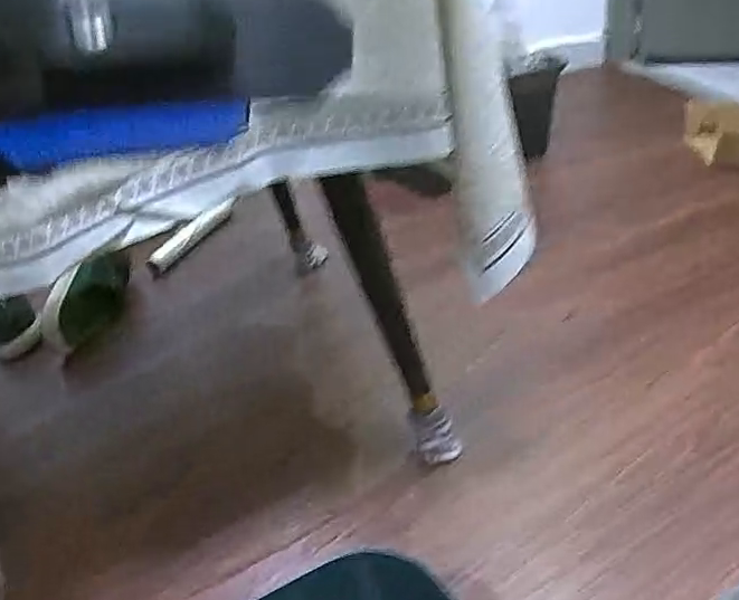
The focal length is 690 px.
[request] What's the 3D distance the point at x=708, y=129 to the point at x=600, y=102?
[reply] 38.4 centimeters.
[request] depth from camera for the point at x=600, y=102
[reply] 186.5 centimeters.
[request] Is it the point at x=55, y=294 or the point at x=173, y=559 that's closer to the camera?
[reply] The point at x=173, y=559.
